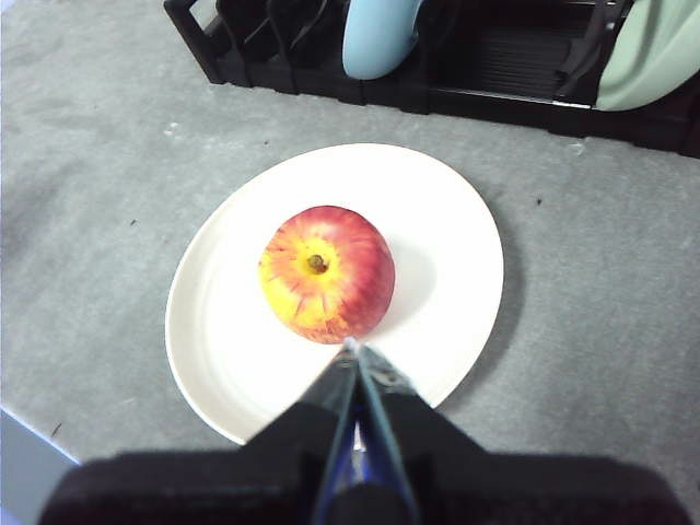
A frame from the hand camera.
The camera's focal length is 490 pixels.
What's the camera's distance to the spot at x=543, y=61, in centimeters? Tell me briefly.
Measured from the camera, the spot at x=543, y=61 is 35.8 cm away.
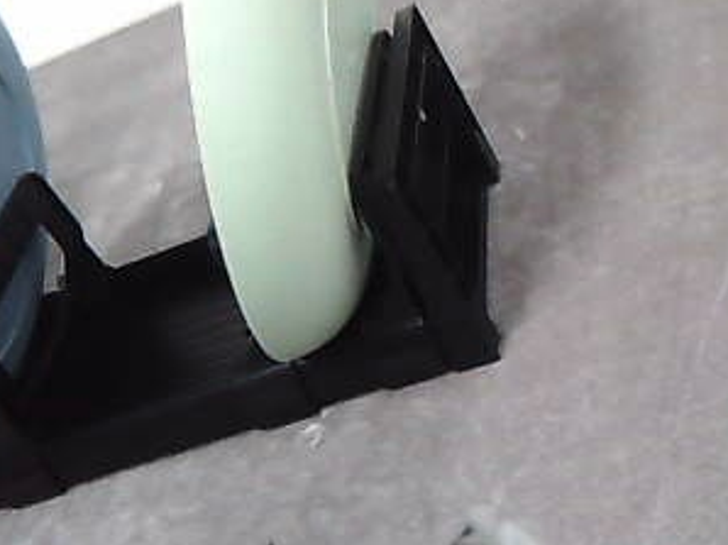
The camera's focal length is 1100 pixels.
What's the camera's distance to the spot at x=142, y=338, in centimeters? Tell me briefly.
Measured from the camera, the spot at x=142, y=338 is 48.0 cm away.
